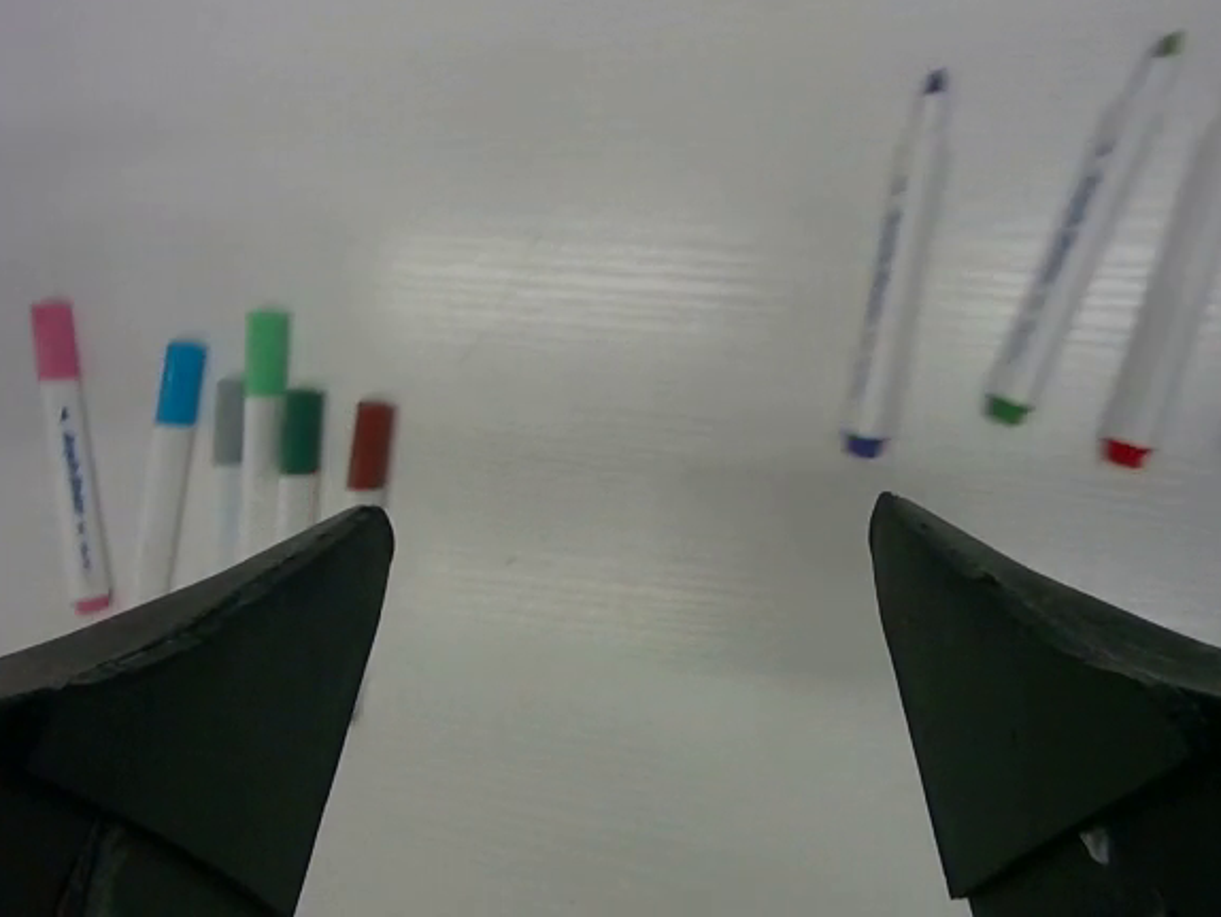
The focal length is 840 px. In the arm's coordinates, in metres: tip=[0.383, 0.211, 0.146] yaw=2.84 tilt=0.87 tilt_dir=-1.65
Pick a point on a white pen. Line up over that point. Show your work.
White pen: at (1128, 128)
Where the gripper would land: (736, 460)
Error right in the image ≈ 0.110 m
Error up in the image ≈ 0.094 m
Image right, in the arm's axes = (cos(yaw), sin(yaw)) = (cos(2.84), sin(2.84)) = (-0.955, 0.297)
Image up, in the arm's axes = (-sin(yaw), cos(yaw)) = (-0.297, -0.955)
Move = error right × image right + error up × image up = 0.110 × (-0.955, 0.297) + 0.094 × (-0.297, -0.955) = (-0.133, -0.057) m
Target = tip + move = (0.383, 0.211) + (-0.133, -0.057) = (0.250, 0.154) m
Distance to move = √((-0.133)² + (-0.057)²) = 0.145 m
Lined up before the move (within 0.02 m)? 0.145 ≥ 0.02, so no
